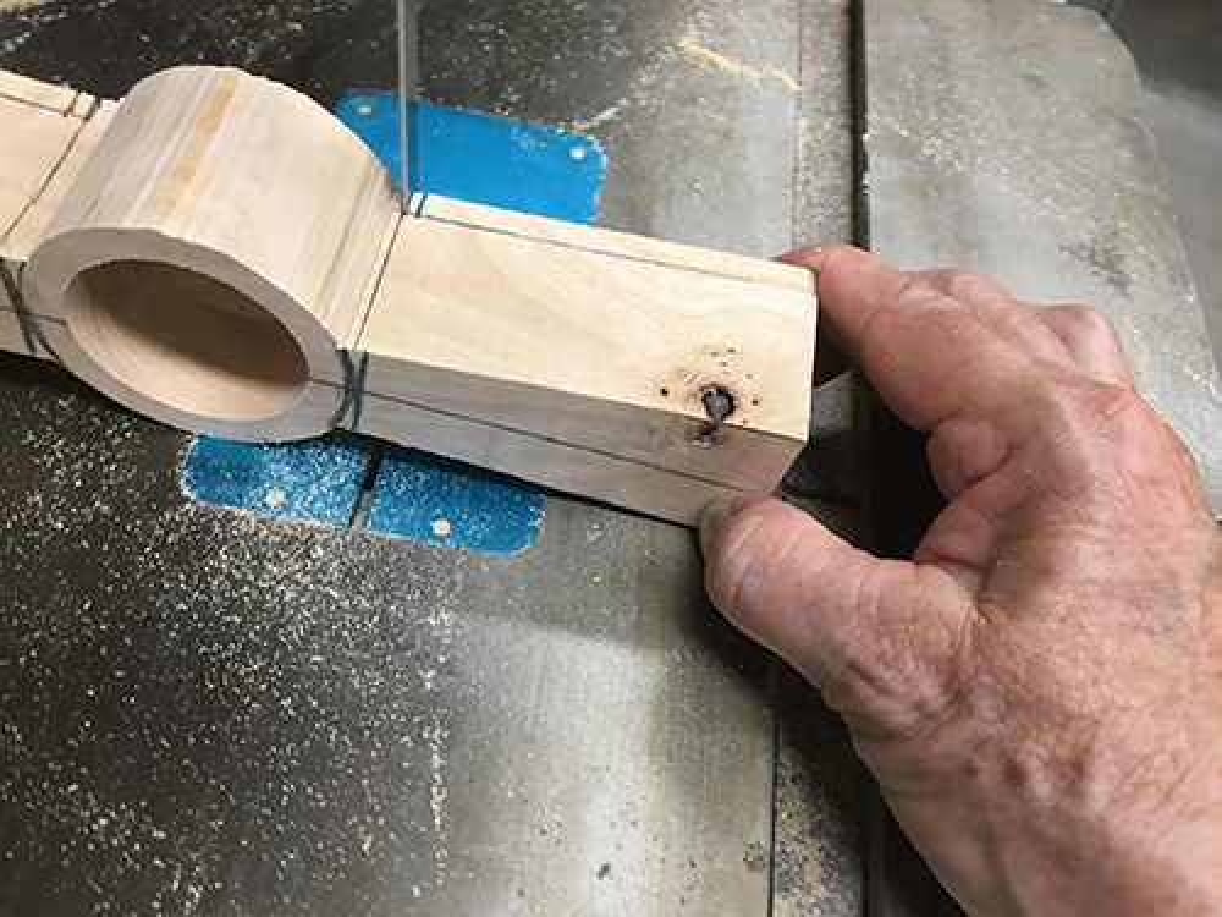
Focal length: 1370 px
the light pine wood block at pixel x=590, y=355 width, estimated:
5.8 cm
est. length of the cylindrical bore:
6.2 cm
